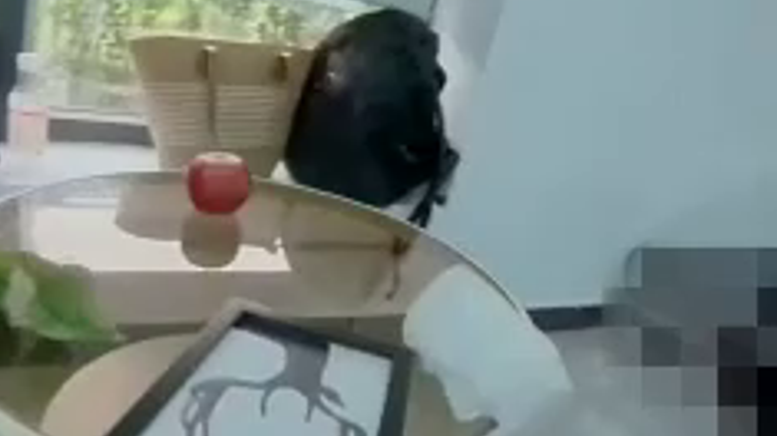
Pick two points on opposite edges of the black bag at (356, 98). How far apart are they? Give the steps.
Physical size: about 28.3 cm
Endpoints: (306, 81), (443, 128)
Size in the image = sqrt((443 - 306)^2 + (128 - 81)^2) = 145 px
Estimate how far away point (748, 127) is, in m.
1.42
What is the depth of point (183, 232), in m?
0.57
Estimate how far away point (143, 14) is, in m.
0.97
